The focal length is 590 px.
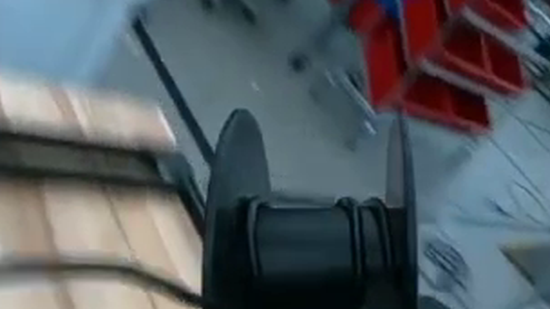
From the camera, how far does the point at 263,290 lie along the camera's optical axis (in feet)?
0.420

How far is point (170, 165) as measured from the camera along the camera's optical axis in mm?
772

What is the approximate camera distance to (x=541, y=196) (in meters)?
4.555

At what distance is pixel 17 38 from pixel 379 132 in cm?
227.9

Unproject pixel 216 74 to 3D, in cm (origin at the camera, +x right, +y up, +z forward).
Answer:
(-27.2, 37.9, 296.5)

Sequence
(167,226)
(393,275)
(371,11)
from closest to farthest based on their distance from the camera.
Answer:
(393,275)
(167,226)
(371,11)

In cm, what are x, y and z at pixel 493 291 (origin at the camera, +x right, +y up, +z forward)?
(112.2, -70.4, 284.5)

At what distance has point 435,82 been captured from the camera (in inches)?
131.90

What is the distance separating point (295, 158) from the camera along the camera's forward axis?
2.778 metres

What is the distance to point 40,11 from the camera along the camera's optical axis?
1.682 meters

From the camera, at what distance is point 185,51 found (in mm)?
2981

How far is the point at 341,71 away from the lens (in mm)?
3590

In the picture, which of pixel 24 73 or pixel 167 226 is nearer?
pixel 167 226

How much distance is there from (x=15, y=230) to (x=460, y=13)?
2.717 meters

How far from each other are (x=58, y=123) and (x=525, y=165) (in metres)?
4.599

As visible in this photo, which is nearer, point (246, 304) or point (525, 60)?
point (246, 304)

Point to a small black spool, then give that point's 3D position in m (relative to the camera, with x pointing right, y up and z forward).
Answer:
(297, 257), at (0.005, -0.023, 0.129)

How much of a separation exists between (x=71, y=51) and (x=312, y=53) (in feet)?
6.896
